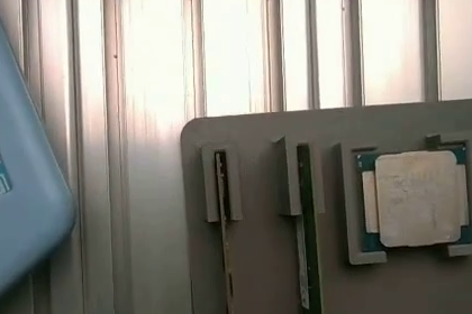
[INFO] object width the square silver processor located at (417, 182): 0.038 metres
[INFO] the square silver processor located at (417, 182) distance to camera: 0.202 metres
